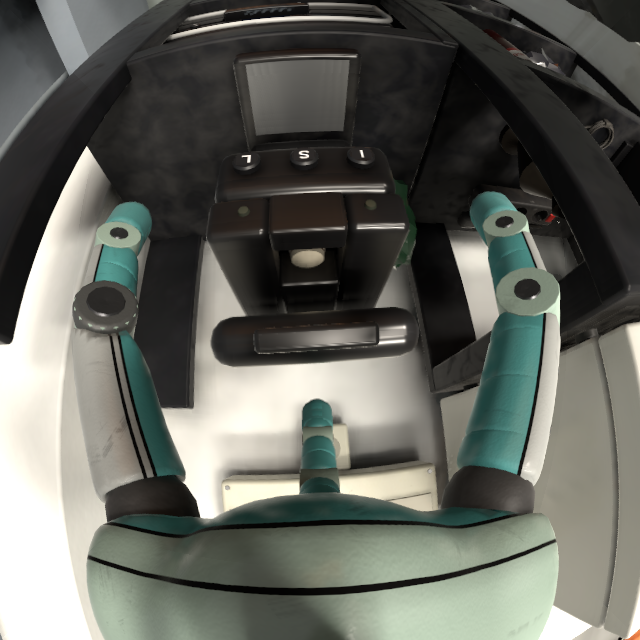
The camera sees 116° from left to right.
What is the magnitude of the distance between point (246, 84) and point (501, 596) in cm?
40.2

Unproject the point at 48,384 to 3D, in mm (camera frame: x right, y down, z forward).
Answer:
(-350, 83, 293)

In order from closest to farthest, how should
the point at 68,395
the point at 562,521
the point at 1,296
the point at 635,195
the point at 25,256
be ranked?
the point at 1,296, the point at 25,256, the point at 562,521, the point at 68,395, the point at 635,195

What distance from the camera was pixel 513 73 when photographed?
22.1cm

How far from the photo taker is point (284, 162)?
20.3 centimetres

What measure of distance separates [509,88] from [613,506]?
0.359m

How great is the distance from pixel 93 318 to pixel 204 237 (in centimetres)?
56.7

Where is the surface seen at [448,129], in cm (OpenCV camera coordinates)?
(18.4, -27.3, 36.9)

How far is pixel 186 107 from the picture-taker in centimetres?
30.9

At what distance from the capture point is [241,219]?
18.3 cm

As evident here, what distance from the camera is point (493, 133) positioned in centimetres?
36.6

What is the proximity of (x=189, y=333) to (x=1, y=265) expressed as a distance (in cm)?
37.3

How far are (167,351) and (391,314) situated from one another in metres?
0.428

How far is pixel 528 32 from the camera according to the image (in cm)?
37.6

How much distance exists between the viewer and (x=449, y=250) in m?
0.561

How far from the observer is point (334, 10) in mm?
366

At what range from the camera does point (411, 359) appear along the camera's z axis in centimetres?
54.4

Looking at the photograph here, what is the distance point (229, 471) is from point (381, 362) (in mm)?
322

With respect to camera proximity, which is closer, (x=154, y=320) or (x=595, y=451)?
(x=595, y=451)

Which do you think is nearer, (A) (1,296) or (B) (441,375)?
(A) (1,296)

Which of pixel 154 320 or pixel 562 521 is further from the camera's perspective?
pixel 154 320

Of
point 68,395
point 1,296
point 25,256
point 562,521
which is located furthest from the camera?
point 68,395

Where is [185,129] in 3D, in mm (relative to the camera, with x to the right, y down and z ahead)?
(-180, -255, 341)
